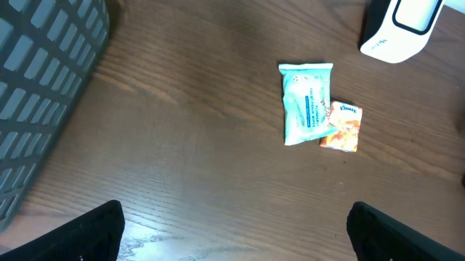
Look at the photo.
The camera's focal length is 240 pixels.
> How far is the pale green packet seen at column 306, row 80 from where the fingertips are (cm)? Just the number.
31.6
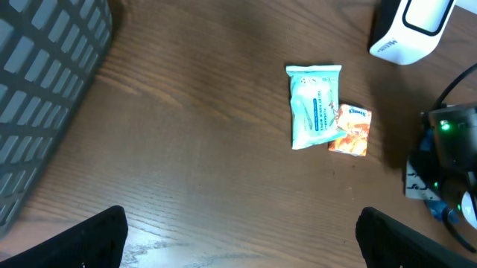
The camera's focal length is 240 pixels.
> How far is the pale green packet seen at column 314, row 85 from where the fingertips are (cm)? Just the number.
31.4
